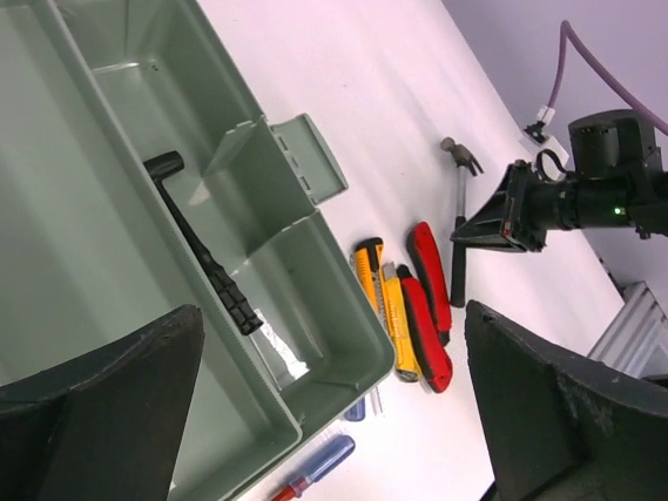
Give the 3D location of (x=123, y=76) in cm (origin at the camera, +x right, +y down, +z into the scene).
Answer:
(-22.4, -18.5, 48.4)

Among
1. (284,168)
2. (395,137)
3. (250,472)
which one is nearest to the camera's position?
(250,472)

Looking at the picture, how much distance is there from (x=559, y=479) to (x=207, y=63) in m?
0.44

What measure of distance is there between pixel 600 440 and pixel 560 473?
0.058 feet

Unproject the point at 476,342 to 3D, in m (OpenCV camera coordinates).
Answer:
(0.042, 0.027, 0.135)

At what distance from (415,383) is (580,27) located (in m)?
0.59

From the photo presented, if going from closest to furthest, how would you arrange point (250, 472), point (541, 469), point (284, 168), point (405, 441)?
point (541, 469) → point (250, 472) → point (284, 168) → point (405, 441)

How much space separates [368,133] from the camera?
62.4cm

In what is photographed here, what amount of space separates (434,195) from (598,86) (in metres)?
0.34

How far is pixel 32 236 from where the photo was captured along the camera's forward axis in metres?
0.30

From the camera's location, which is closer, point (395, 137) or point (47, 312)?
point (47, 312)

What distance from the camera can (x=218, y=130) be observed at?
470 millimetres

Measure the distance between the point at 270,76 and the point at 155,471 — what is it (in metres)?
0.54

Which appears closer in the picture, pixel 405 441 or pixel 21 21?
pixel 21 21

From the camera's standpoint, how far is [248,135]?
0.44 metres

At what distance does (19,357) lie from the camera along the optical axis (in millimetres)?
279

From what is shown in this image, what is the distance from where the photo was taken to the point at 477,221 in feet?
1.93

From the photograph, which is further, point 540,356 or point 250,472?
point 250,472

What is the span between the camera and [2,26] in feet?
1.06

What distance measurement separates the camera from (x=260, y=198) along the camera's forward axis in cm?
48.1

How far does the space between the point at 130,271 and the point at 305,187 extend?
0.570 feet

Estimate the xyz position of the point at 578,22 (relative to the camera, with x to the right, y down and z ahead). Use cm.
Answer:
(37.3, -34.8, 70.2)

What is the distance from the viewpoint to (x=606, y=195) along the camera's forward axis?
0.47 m
